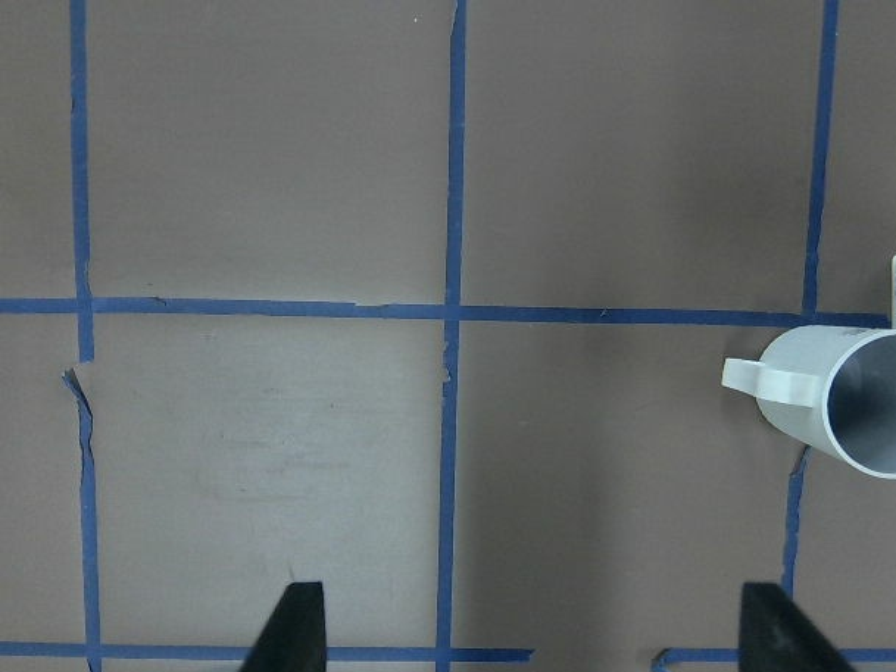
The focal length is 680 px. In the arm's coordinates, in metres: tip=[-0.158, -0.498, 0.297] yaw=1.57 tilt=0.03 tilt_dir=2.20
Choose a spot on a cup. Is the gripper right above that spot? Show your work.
Cup: pixel (868, 399)
Going straight down, the gripper lands at: (482, 402)
Gap right in the image ≈ 0.253 m
Gap up in the image ≈ 0.002 m
Image right, in the arm's axes = (cos(yaw), sin(yaw)) = (cos(1.57), sin(1.57)) = (0.001, 1.000)
Image up, in the arm's axes = (-sin(yaw), cos(yaw)) = (-1.000, 0.001)
Move = gap right × image right + gap up × image up = 0.253 × (0.001, 1.000) + 0.002 × (-1.000, 0.001) = (-0.002, 0.253) m
Target = tip + move = (-0.158, -0.498) + (-0.002, 0.253) = (-0.160, -0.245) m
Length of the move = √((-0.002)² + 0.253²) = 0.253 m
Lined up (within 0.02 m)? 0.253 ≥ 0.02, so no
